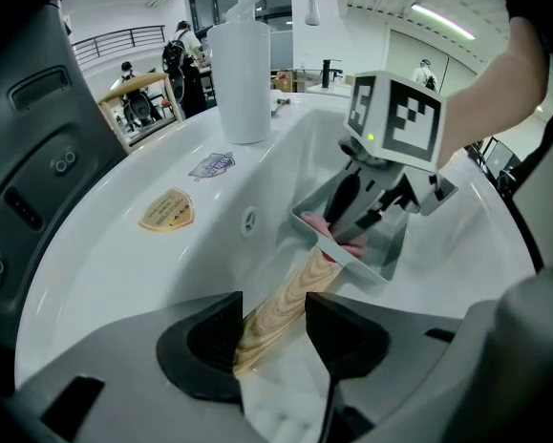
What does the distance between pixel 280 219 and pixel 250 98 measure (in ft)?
0.47

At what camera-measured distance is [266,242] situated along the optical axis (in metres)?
0.17

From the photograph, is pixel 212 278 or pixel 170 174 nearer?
pixel 212 278

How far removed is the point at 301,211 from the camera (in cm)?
23.0

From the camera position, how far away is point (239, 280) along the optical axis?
12.2 cm

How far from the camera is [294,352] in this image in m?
0.13

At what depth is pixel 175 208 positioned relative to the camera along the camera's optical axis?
87mm

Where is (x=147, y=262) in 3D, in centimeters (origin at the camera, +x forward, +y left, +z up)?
(6.5, 7.4, -2.3)

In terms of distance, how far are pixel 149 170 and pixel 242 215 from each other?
9.7cm

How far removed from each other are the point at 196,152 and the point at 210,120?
0.179ft

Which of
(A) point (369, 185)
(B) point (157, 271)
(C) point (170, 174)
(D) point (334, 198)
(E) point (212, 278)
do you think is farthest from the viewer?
(D) point (334, 198)

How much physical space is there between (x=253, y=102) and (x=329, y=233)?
16.5 centimetres

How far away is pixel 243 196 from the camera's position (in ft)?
0.36

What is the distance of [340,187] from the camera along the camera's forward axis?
18.5 cm

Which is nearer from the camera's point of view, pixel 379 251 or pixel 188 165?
pixel 188 165

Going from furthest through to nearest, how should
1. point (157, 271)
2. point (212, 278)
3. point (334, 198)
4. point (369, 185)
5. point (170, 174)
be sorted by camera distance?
point (334, 198) > point (369, 185) > point (170, 174) > point (212, 278) > point (157, 271)

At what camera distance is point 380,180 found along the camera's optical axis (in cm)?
11.3

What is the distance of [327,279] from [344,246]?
69 millimetres

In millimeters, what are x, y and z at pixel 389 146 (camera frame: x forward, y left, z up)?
(81, -80, 54)

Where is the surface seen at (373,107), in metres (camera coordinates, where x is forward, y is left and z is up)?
(0.078, -0.071, 0.084)

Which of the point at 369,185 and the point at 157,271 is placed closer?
the point at 157,271

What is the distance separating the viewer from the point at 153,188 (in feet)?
0.33

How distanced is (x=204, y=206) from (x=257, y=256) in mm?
81
